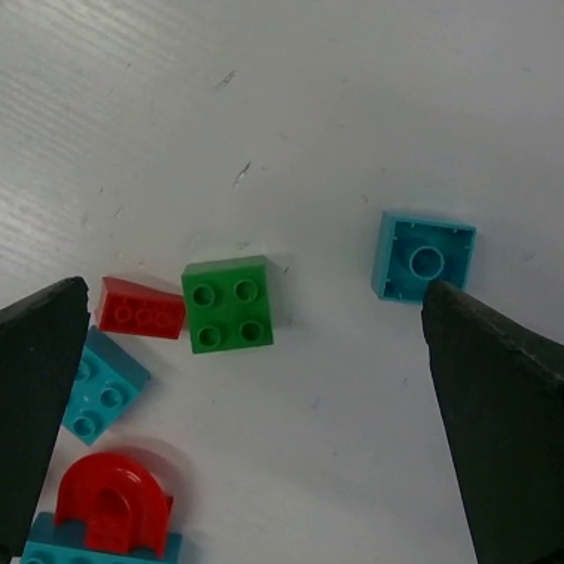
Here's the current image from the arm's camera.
Suppose the green square brick near (226, 290) leans over sideways onto the small teal brick near (110, 380). Which side of the green square brick near (226, 290) should be propped, right or left, camera's view?
left

Suppose the picture is mirrored top-to-bottom. Is the green square brick near (226, 290) then to the right or left of the small teal brick near (110, 380)?
right

